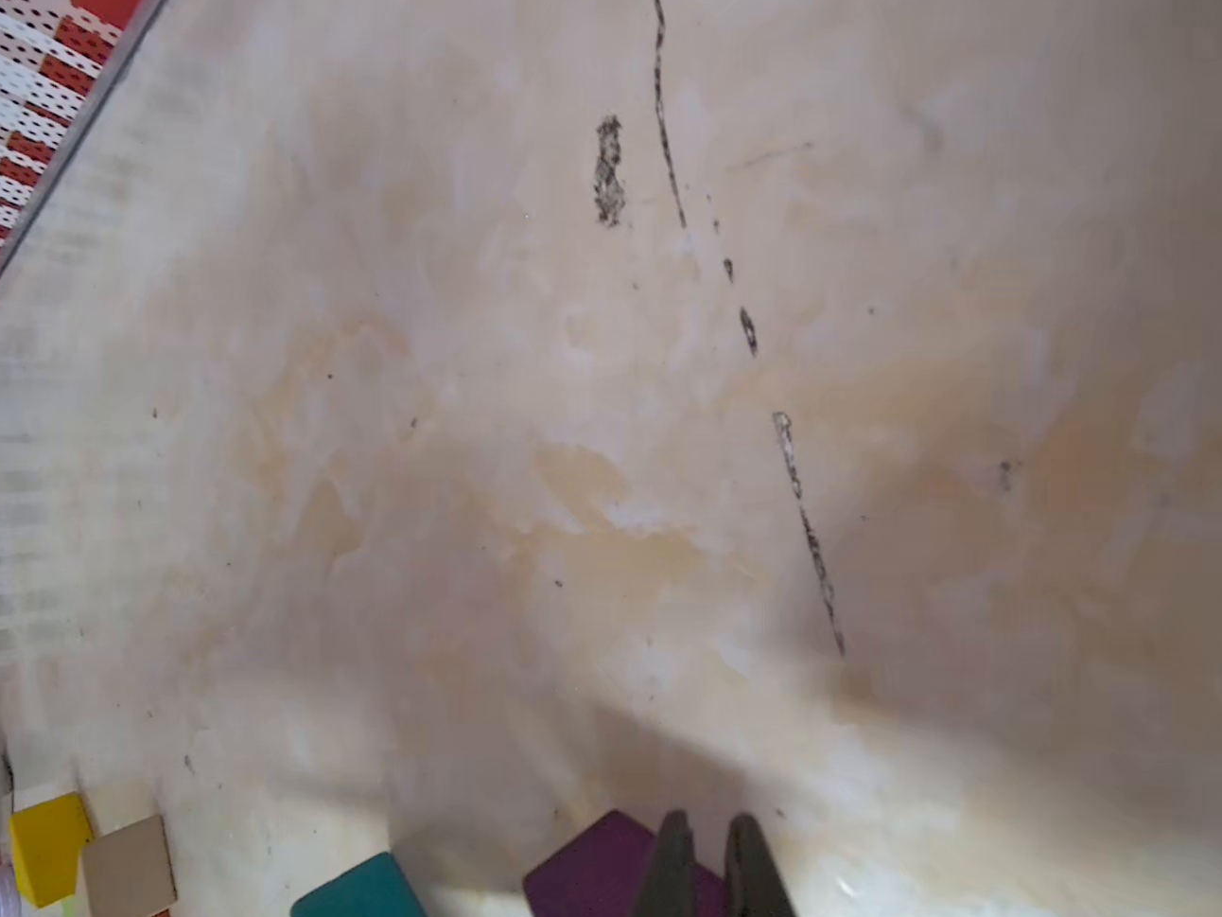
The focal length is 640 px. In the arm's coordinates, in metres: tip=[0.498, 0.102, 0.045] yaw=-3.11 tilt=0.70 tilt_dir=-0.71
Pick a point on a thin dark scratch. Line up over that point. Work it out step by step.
Thin dark scratch: at (829, 596)
Spot straight below the gripper: (785, 776)
Gap right in the picture ≈ 0.010 m
Gap up in the picture ≈ 0.033 m
Picture right, in the arm's axes = (cos(yaw), sin(yaw)) = (cos(-3.11), sin(-3.11)) = (-1.000, -0.032)
Picture up, in the arm's axes = (-sin(yaw), cos(yaw)) = (0.032, -1.000)
Move = gap right · picture right + gap up · picture up = 0.010 · (-1.000, -0.032) + 0.033 · (0.032, -1.000) = (-0.009, -0.033) m
Goal = tip + move = (0.498, 0.102) + (-0.009, -0.033) = (0.489, 0.069) m
Length of the move = √((-0.009)² + (-0.033)²) = 0.034 m
Already lined up (within 0.02 m)? 0.034 ≥ 0.02, so no
